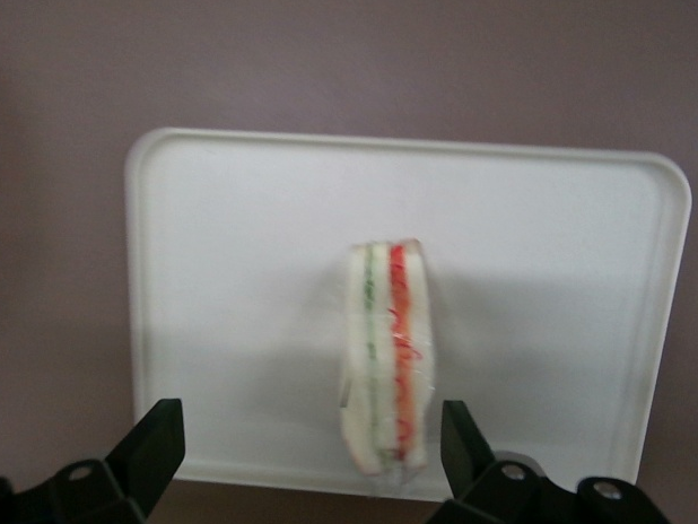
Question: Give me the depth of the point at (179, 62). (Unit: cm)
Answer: 29.7 cm

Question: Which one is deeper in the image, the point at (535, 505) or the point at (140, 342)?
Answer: the point at (140, 342)

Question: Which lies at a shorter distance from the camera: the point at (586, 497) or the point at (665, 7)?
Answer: the point at (586, 497)

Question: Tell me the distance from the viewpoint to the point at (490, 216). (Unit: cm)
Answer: 30.2 cm

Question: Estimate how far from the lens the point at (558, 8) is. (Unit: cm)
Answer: 27.9 cm

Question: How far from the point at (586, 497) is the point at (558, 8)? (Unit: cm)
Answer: 29.4 cm

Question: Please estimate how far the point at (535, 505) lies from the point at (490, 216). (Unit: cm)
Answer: 23.1 cm

